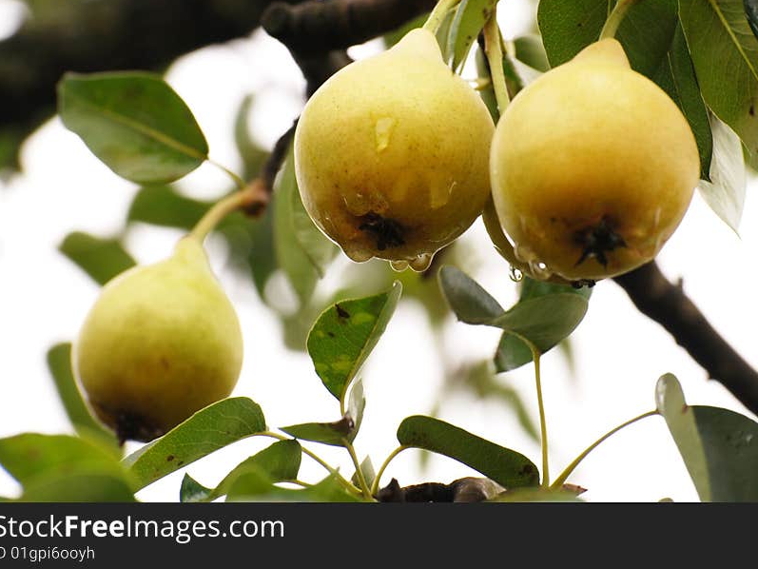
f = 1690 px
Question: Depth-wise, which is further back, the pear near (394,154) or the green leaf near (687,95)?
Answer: the green leaf

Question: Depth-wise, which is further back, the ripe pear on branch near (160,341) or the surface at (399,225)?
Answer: the ripe pear on branch near (160,341)

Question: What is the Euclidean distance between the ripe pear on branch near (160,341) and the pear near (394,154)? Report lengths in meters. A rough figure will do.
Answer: 0.18 meters

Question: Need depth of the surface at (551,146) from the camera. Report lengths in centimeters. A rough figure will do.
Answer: 42 centimeters

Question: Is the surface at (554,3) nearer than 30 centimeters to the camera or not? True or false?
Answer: false

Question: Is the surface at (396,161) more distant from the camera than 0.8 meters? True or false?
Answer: false

